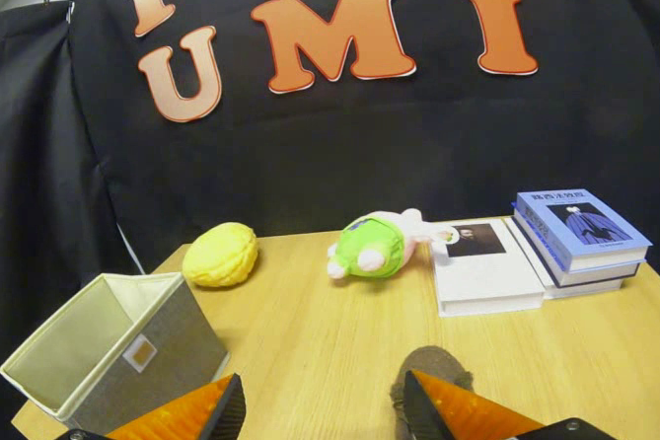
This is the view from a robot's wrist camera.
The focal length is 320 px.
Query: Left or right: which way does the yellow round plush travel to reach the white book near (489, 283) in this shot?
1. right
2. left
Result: 1
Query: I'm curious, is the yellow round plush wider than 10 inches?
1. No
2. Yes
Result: 1
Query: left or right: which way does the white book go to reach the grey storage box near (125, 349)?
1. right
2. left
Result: 2
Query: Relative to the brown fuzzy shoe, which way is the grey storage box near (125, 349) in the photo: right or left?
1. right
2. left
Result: 2
